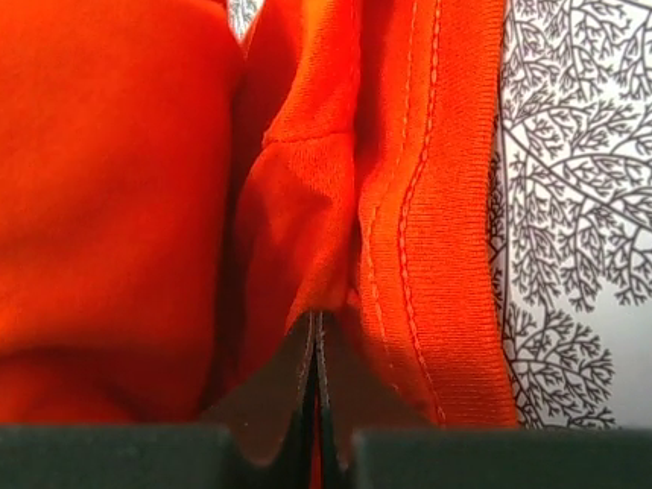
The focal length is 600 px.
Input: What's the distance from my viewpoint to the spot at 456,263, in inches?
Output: 4.5 in or so.
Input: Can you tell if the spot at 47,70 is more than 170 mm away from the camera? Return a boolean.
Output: false
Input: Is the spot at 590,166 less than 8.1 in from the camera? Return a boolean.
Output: true
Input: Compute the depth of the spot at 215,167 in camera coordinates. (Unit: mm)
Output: Close to 137 mm.
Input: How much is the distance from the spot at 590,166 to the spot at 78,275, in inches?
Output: My estimate is 3.5 in.
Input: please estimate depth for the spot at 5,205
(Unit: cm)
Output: Maybe 9.5 cm.
